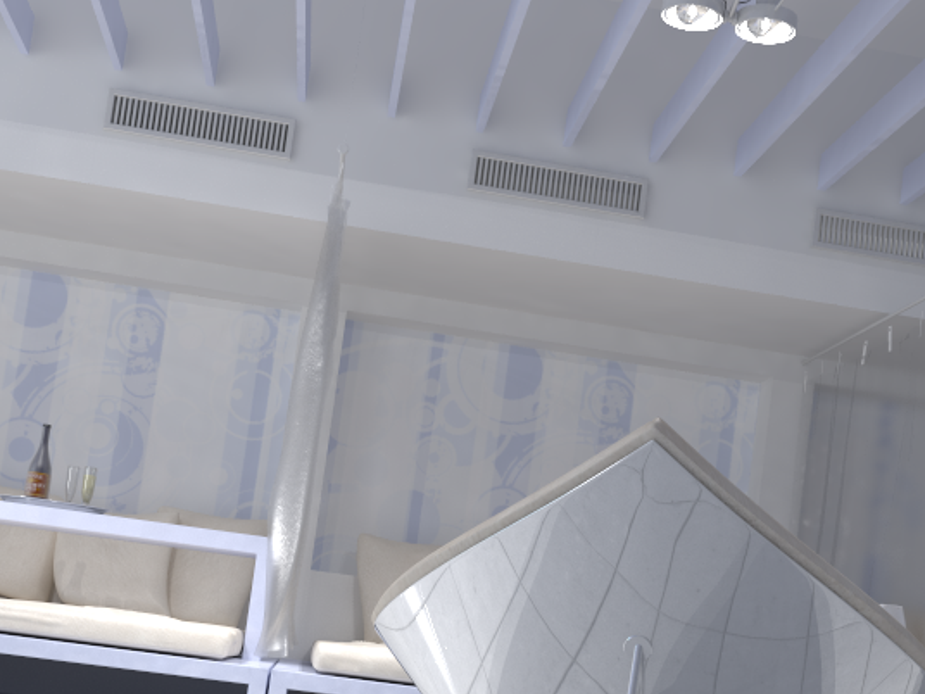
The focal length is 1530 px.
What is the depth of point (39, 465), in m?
5.67
